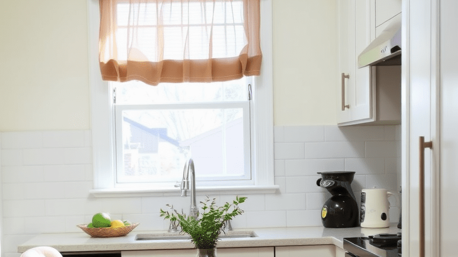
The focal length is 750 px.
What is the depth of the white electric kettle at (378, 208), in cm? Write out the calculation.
Edges: (376, 188), (376, 228)
Real size ≈ 20.5 cm
Size in the image = 228 − 188 = 40 px
Distance = focal length × real size / size in the image = 750 × 20.5 / 40 = 384.4 cm
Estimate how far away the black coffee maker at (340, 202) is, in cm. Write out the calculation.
Edges: (337, 171), (337, 227)
Real size ≈ 30.7 cm
Size in the image = 227 − 171 = 56 px
Distance = focal length × real size / size in the image = 750 × 30.7 / 56 = 411.2 cm
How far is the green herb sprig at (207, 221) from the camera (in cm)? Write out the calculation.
Edges: (160, 214), (243, 212)
Real size ≈ 34.5 cm
Size in the image = √((243 − 160)² + (214 − 212)²) = 83 px
Distance = focal length × real size / size in the image = 750 × 34.5 / 83 = 311.7 cm
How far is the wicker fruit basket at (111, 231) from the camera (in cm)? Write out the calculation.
Edges: (76, 225), (138, 224)
Real size ≈ 31.5 cm
Size in the image = √((138 − 76)² + (225 − 224)²) = 62 px
Distance = focal length × real size / size in the image = 750 × 31.5 / 62 = 381.0 cm
